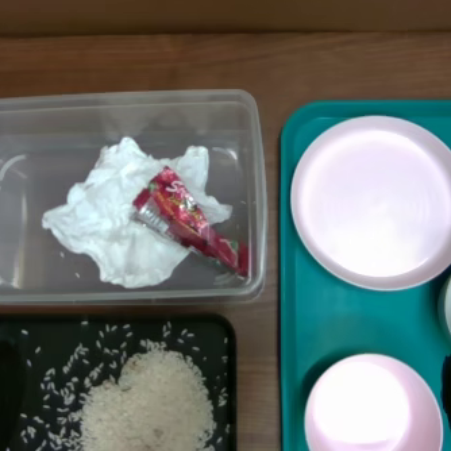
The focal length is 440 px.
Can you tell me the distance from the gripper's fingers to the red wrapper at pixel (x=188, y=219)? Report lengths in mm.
Distance is 336 millimeters.
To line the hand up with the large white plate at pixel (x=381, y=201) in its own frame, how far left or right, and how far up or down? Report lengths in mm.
Shift 156 millimeters to the right and 129 millimeters down.
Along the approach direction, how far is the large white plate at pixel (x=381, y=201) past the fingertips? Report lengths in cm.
Around 35.8 centimeters forward.
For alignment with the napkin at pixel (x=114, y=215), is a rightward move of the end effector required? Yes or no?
No
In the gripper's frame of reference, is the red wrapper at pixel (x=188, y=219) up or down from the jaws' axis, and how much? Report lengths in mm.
For the arm to point straight at the red wrapper at pixel (x=188, y=219), its up/down shift in the gripper's own frame is 125 millimeters down.
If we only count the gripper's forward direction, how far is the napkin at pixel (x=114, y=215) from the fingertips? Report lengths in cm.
About 33.6 centimeters along the axis.
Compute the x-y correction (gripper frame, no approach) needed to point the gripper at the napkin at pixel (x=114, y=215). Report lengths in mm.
The in-plane displacement from the gripper axis to the napkin at pixel (x=114, y=215) amounts to 128 millimeters to the left and 135 millimeters down.
